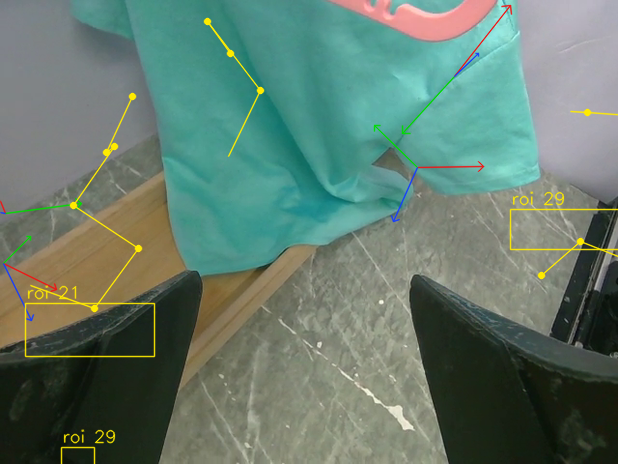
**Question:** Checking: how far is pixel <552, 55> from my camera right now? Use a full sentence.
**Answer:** The camera depth at pixel <552, 55> is 67.6 centimeters.

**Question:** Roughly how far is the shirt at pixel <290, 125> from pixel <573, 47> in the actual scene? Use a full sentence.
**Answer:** The segment joining the shirt at pixel <290, 125> and pixel <573, 47> has a length of 55.9 centimeters.

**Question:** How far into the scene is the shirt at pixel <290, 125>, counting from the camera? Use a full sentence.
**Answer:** The range from the camera to the shirt at pixel <290, 125> is 44.8 centimeters.

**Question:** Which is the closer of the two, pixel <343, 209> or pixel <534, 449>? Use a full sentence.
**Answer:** Between pixel <343, 209> and pixel <534, 449>, the lens is nearest to pixel <534, 449>.

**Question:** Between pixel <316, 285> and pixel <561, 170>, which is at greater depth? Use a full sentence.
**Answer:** Ranking pixel <316, 285> and pixel <561, 170> by depth, the farther comes out as pixel <561, 170>.

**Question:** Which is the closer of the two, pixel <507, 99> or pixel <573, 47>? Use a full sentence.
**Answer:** In the comparison between pixel <507, 99> and pixel <573, 47>, the closer to the camera is pixel <507, 99>.

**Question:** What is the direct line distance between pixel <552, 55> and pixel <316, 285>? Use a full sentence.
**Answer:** In the real scene, pixel <552, 55> and pixel <316, 285> are separated by 60.0 centimeters, point to point.

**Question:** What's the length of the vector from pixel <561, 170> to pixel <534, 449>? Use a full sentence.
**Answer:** The segment joining pixel <561, 170> and pixel <534, 449> has a length of 88.7 centimeters.

